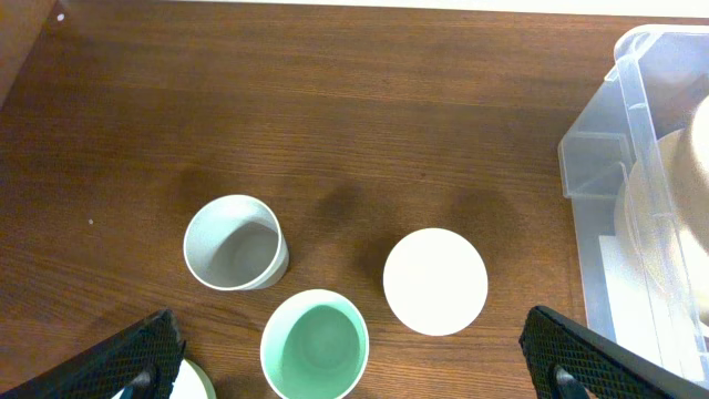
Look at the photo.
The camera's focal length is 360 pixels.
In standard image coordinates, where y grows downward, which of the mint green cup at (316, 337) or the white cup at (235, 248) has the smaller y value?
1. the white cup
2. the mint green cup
1. the white cup
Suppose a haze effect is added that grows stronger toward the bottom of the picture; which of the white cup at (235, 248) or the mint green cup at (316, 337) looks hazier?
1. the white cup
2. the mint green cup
2. the mint green cup
